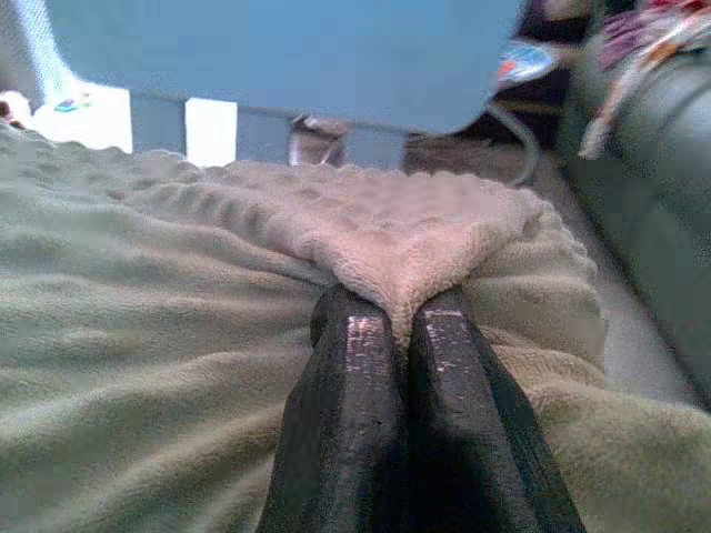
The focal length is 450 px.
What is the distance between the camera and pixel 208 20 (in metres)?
0.30

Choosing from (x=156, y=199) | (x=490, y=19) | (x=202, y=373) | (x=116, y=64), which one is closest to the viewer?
(x=202, y=373)

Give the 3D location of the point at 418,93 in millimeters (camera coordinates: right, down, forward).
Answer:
(40, -111, 304)

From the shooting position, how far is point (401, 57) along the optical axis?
0.974 ft

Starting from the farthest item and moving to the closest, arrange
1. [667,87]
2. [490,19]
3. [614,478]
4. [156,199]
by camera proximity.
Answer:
[667,87]
[490,19]
[156,199]
[614,478]

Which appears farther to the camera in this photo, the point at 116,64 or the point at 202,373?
the point at 116,64

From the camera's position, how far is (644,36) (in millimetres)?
1002

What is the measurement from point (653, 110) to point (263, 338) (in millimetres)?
992

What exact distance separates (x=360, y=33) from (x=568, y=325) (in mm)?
247

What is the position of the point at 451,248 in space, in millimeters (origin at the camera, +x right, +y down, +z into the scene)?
(21, -3, 101)

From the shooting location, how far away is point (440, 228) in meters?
0.12

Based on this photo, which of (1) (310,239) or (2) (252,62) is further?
(2) (252,62)

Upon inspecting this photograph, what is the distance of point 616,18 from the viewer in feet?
3.80

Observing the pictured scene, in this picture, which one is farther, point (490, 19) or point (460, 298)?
point (490, 19)

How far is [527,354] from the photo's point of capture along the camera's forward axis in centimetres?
9.9

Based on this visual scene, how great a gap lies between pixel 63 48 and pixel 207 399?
1.133 feet

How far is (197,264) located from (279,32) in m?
0.23

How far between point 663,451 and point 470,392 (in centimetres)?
3.5

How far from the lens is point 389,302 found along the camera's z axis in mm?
77

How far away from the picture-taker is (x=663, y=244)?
81.5 cm

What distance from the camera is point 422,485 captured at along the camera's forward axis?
0.06 m

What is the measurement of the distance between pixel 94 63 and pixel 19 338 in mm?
301

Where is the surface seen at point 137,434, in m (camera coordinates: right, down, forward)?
(-0.039, 0.031, 0.081)
